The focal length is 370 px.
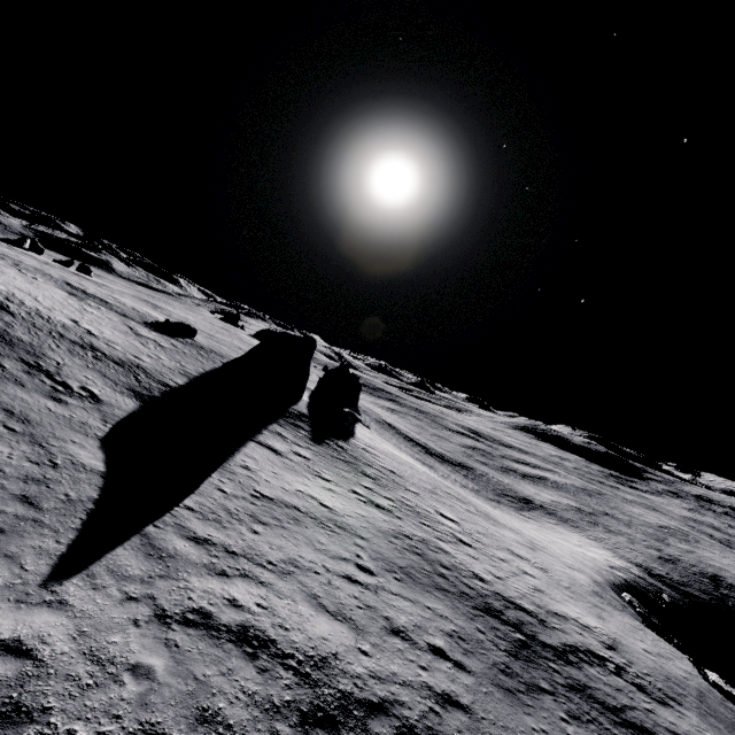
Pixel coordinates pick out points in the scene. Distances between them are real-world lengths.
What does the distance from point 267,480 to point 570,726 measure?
12.8 m

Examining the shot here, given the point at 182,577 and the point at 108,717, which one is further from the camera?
the point at 182,577

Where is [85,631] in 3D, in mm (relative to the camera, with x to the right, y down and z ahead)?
(-5322, 4975, 6938)

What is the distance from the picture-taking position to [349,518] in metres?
16.2

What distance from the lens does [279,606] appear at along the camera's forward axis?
31.6 feet

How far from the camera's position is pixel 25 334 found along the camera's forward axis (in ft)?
57.6

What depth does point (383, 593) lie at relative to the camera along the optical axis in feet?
39.7

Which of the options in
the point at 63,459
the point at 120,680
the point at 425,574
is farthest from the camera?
the point at 425,574

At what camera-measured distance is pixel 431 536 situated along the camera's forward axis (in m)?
18.2

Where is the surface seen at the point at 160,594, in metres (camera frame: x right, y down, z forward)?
(-4.76, 5.21, 8.44)

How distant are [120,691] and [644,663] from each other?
20.0 meters

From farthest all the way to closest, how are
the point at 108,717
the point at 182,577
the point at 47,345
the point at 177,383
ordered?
the point at 177,383, the point at 47,345, the point at 182,577, the point at 108,717

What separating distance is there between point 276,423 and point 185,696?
1935 centimetres

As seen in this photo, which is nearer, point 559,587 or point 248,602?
point 248,602

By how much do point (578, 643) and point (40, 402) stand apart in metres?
22.6

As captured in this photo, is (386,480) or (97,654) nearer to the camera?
(97,654)

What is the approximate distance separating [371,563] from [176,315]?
53275 mm

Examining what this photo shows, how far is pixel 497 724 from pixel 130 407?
57.8 ft

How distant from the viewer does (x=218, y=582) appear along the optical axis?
9.54m

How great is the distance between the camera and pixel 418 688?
902cm

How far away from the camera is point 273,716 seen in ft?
22.6

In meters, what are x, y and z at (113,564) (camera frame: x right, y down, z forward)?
(-5.97, 4.62, 8.62)

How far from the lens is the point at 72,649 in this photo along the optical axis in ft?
21.4
